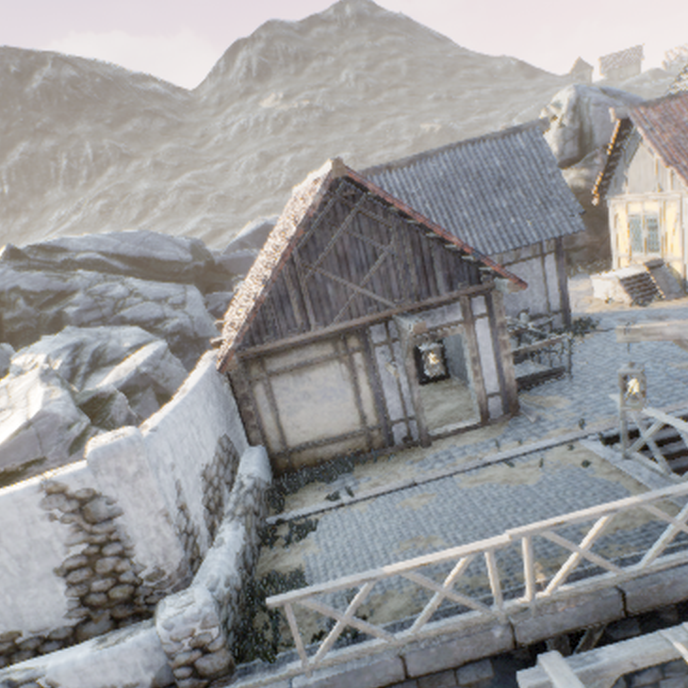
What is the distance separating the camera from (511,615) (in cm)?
742

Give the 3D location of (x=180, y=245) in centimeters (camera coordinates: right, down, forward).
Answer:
(-884, -505, 3255)

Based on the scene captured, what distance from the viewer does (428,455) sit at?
41.5 ft

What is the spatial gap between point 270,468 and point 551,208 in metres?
11.2

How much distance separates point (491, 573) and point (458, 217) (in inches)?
500

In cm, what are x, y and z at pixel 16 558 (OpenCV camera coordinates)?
(-434, 285, 739)

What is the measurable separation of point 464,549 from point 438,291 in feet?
21.1

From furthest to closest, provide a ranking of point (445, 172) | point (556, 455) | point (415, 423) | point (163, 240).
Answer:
point (163, 240) > point (445, 172) > point (415, 423) > point (556, 455)

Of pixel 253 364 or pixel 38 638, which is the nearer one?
pixel 38 638

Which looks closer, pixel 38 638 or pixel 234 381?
pixel 38 638

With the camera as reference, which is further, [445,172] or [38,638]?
[445,172]

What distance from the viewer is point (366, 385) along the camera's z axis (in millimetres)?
12855

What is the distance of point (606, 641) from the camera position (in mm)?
7712

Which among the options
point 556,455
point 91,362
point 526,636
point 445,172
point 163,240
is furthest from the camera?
point 163,240

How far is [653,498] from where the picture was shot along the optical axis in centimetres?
733

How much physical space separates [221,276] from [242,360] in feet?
67.8

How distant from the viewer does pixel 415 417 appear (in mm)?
12961

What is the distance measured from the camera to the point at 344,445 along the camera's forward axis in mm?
13012

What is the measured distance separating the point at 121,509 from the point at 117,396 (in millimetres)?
7794

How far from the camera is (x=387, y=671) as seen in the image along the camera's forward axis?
7.11 m

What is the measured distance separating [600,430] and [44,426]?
10950mm

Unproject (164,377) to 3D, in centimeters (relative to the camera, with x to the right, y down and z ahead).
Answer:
(-606, 122, 1993)

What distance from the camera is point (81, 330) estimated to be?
23.2 metres
